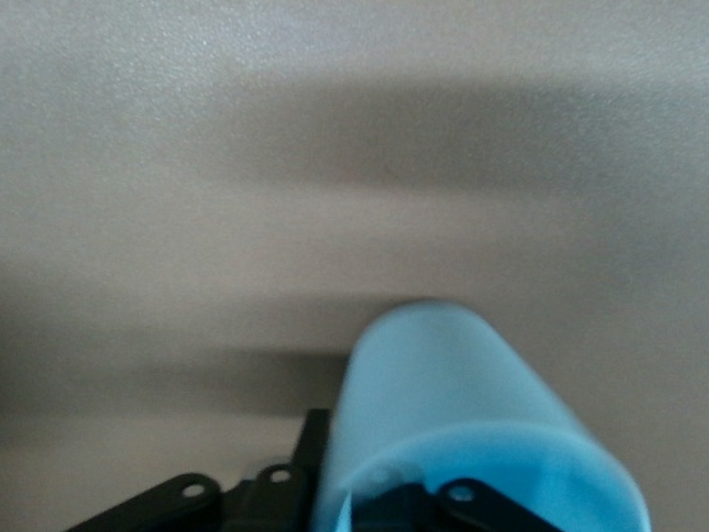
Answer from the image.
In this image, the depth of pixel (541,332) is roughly 0.179 m.
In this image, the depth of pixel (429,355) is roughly 0.142 m.
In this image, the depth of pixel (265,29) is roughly 0.147 m.
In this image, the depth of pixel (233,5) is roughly 0.145 m.
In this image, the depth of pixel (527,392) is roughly 0.133 m.
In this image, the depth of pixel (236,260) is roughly 0.170 m.
